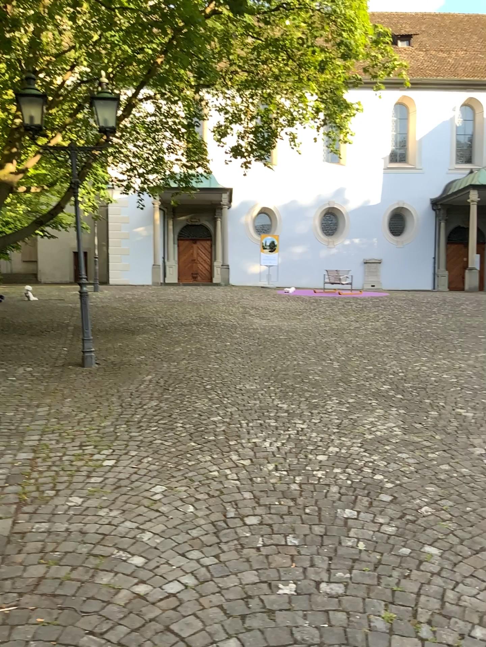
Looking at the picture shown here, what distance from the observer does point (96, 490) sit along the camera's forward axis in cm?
318

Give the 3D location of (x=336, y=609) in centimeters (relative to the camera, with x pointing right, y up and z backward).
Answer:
(36, -113, -208)

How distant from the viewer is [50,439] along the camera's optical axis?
13.4ft

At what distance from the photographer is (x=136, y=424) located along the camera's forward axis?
14.7ft

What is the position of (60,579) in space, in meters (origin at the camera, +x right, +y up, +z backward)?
(-0.77, -1.12, -2.30)

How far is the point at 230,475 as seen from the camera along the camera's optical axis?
11.1 ft

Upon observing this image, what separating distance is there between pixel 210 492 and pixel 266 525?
496 mm

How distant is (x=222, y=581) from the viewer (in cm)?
227

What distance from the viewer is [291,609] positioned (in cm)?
209

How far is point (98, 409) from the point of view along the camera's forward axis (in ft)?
16.1

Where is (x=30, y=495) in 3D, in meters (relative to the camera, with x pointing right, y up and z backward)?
(-1.23, -1.04, -3.14)

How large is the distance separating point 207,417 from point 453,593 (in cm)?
274

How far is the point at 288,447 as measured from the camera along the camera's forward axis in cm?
387

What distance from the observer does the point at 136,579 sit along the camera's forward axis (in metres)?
2.29
